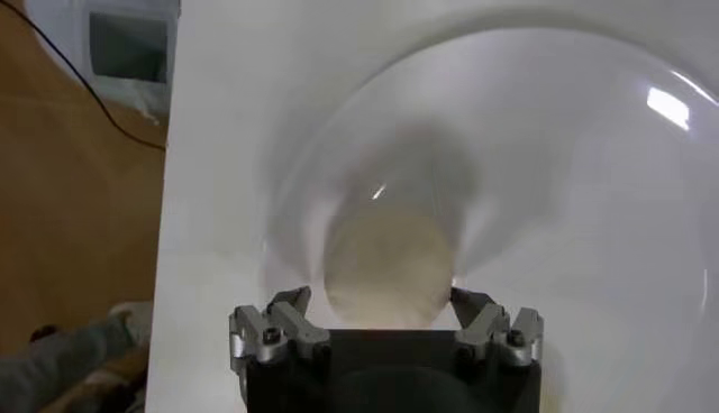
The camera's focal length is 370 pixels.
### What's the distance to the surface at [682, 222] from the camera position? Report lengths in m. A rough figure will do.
About 0.23 m from the camera.

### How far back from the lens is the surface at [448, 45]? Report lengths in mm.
I'd estimate 211 mm.

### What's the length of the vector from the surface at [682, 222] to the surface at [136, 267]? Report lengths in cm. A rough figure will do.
Roughly 117 cm in a straight line.

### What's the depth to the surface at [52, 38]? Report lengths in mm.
About 756 mm.

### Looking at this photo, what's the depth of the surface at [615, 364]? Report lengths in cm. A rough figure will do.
It's about 25 cm away.

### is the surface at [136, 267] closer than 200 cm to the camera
yes

